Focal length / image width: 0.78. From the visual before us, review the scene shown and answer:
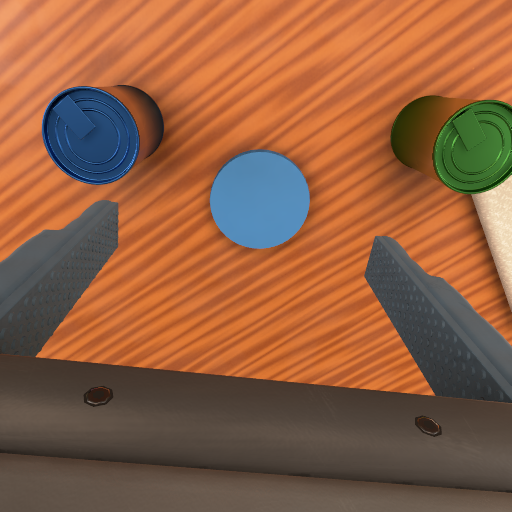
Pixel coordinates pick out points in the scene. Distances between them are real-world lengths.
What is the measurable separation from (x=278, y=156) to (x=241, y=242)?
0.279ft

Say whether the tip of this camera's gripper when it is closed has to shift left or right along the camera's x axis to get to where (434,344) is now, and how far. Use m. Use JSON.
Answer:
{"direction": "right", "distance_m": 0.066}

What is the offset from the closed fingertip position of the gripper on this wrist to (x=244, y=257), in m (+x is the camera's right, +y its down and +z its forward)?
(-0.007, 0.009, 0.187)

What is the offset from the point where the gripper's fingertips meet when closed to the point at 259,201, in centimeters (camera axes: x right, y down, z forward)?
(0.8, -4.1, 15.4)

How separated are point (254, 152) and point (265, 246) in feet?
0.285

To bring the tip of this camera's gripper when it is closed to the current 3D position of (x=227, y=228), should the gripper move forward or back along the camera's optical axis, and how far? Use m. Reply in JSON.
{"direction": "forward", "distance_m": 0.163}

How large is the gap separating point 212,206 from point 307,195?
0.085 m

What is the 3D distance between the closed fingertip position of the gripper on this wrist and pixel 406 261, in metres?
0.077

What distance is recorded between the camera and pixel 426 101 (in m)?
0.321

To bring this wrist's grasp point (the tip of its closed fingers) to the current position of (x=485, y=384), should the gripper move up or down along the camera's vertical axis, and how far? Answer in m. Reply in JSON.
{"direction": "down", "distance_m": 0.043}

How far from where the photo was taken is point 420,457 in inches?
2.63

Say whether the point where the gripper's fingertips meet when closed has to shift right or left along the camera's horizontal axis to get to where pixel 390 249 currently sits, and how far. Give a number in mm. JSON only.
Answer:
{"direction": "right", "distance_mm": 68}

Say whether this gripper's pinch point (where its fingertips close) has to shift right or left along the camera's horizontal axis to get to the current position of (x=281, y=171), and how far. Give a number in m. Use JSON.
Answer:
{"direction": "right", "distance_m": 0.027}

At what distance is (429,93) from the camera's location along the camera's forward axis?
340 mm

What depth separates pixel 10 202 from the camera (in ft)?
1.208

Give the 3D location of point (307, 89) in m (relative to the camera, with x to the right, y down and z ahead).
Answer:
(0.043, -0.138, 0.337)

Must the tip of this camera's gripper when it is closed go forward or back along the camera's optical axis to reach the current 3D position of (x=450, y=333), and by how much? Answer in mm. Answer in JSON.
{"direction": "back", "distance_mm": 77}

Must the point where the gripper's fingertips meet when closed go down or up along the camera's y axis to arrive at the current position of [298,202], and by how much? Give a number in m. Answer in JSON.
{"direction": "up", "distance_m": 0.040}

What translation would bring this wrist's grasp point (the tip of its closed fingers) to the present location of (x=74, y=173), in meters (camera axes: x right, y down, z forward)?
(-0.118, -0.048, 0.066)

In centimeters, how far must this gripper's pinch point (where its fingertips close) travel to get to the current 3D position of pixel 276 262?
19.2
